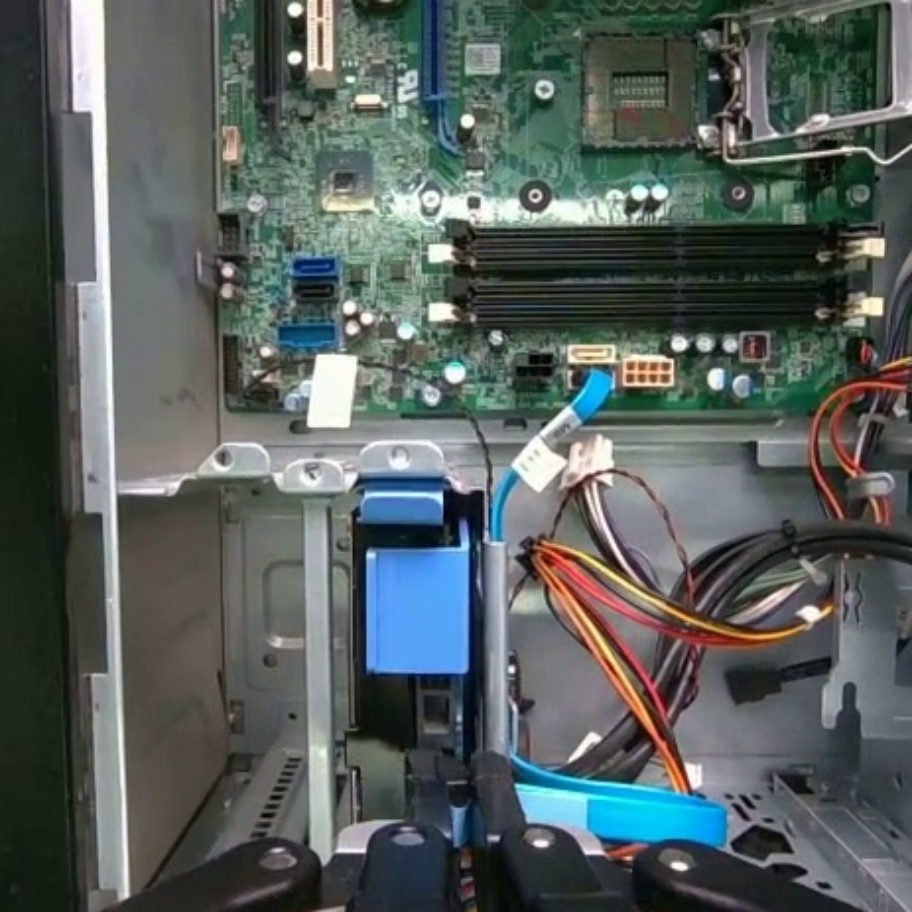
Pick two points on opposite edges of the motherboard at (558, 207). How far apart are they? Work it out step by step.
Real size ≈ 24.2 cm
Edges: (221, 207), (871, 207)
Size in pixels = 871 - 221 = 650 px
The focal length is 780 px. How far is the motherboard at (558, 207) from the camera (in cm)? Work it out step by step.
Depth = focal length × real size / size in pixels = 780 × 24.2 / 650 = 29.0 cm
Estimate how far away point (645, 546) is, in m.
0.306
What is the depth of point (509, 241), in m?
0.286
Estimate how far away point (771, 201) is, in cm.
28.6
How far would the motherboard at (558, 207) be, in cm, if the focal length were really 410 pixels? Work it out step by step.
Depth = focal length × real size / size in pixels = 410 × 24.2 / 650 = 15.3 cm
